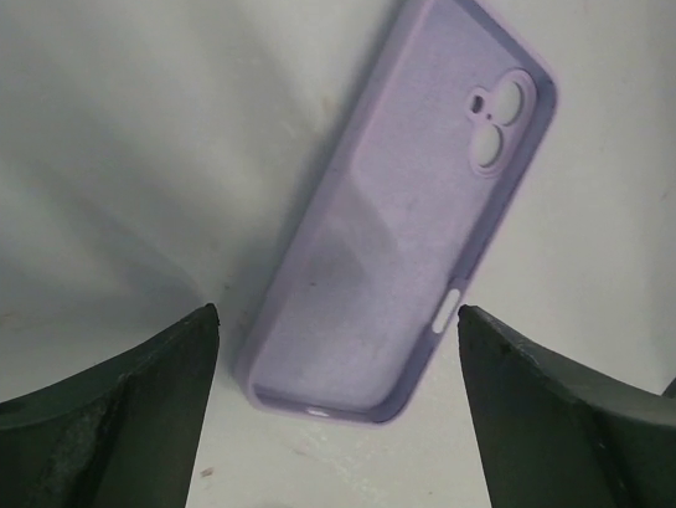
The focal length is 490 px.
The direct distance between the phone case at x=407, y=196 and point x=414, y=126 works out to 0.025 m.
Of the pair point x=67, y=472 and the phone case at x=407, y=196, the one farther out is the phone case at x=407, y=196.
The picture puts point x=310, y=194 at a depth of 0.155 m.
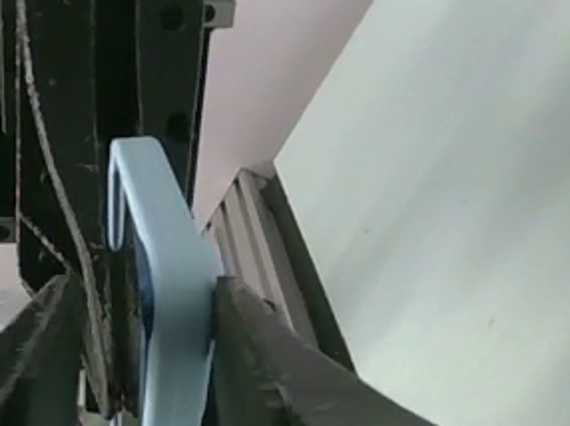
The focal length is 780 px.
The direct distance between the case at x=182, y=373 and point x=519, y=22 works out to 0.420 m.
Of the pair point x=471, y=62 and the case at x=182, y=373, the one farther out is point x=471, y=62.
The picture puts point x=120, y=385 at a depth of 0.202 m.
